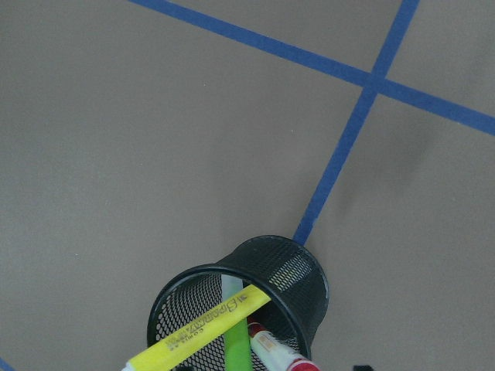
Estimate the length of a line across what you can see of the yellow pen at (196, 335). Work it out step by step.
True size ≈ 1.6 cm
Edges: (189, 323), (203, 346)
Apparent size = √((203 - 189)² + (346 - 323)²) = 27 px
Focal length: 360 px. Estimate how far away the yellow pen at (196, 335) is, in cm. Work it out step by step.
Distance = focal length · true size / apparent size = 360 · 1.6 / 27 = 21.3 cm
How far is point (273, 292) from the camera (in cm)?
18.4
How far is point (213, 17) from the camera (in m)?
0.276
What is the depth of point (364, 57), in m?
0.241
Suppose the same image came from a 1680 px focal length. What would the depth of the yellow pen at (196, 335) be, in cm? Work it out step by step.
Distance = focal length · true size / apparent size = 1680 · 1.6 / 27 = 99.6 cm
